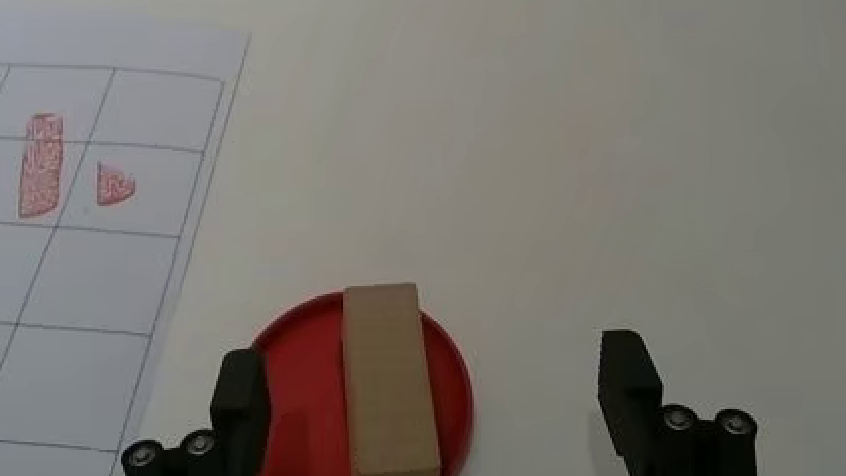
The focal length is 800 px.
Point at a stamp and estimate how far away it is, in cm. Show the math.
Pixel: (382, 396)
Edge pixels: (346, 400), (430, 394)
Span in the image = sqrt((430 - 346)**2 + (400 - 394)**2) = 84 px
True span ~ 2.0 cm
Depth = focal length * true span / span in the image = 800 * 2.0 / 84 = 19.0 cm
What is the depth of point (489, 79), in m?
0.303
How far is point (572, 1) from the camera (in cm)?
32.9
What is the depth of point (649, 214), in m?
0.273
